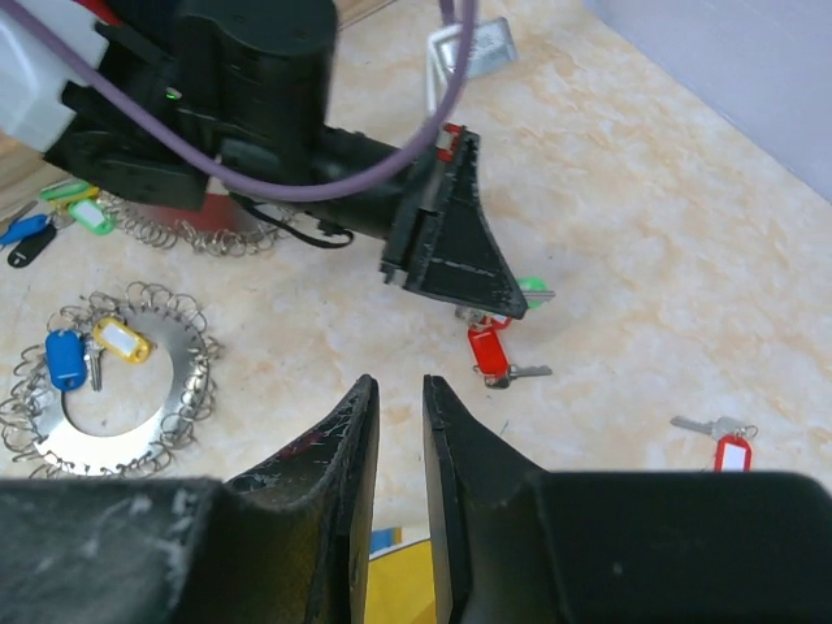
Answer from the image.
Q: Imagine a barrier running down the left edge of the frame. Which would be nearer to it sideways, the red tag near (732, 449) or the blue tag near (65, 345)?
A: The blue tag
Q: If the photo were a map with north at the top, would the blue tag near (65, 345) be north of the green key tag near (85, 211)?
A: No
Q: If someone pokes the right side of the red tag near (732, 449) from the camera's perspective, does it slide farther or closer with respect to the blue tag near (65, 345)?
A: Closer
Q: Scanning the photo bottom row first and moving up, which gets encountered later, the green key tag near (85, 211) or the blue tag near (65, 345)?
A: The green key tag
